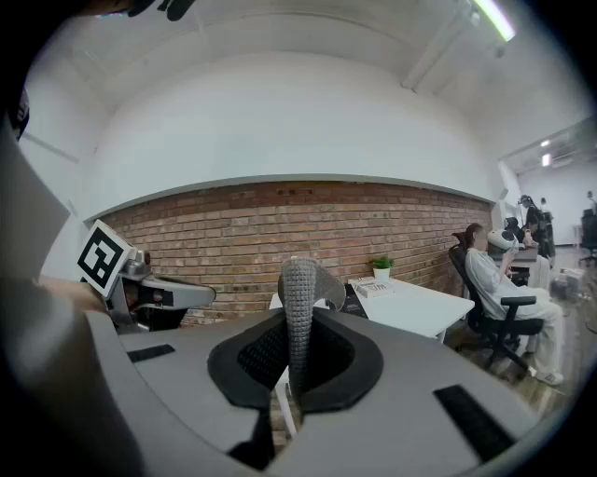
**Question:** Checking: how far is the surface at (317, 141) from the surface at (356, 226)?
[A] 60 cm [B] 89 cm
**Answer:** [A] 60 cm

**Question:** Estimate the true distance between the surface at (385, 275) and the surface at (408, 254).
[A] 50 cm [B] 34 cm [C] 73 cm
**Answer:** [B] 34 cm

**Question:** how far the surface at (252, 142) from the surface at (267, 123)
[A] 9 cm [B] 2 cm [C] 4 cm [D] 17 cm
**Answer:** [D] 17 cm

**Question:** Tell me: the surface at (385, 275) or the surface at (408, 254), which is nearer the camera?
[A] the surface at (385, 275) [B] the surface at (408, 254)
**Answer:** [A] the surface at (385, 275)

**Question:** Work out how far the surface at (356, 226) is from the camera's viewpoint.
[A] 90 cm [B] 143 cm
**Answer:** [A] 90 cm

